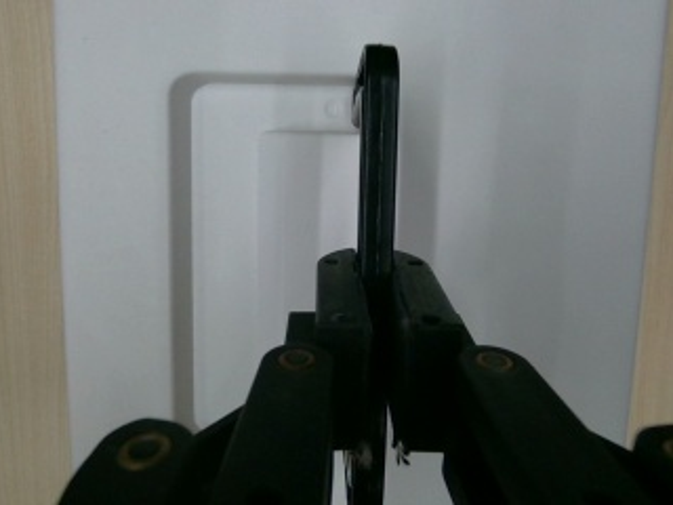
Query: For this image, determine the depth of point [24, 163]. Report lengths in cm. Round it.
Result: 27
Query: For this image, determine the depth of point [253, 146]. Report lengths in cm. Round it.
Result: 28
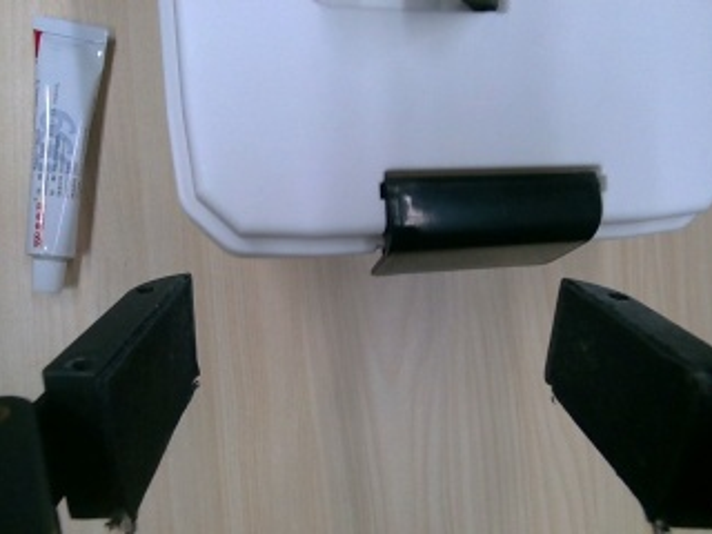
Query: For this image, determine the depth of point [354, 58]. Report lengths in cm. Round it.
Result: 13
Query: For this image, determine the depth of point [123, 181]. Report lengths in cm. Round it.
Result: 25
